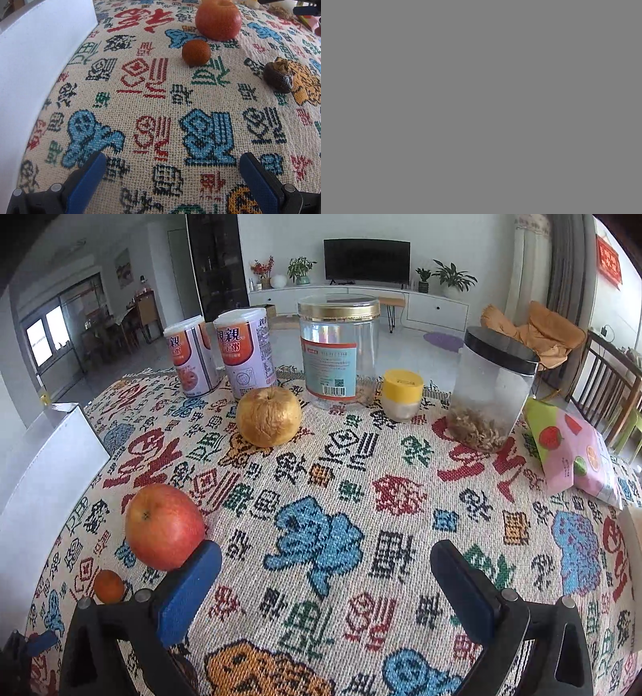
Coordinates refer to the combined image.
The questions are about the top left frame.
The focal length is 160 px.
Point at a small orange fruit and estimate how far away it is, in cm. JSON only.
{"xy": [196, 52], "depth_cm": 15.9}
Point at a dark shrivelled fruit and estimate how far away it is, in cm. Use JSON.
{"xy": [278, 77], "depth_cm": 14.0}
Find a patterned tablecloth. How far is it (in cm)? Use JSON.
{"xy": [148, 97], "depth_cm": 15.0}
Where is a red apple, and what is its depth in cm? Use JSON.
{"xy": [217, 19], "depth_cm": 18.0}
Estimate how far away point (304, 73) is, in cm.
17.9
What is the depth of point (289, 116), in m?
0.134
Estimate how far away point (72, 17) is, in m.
0.177
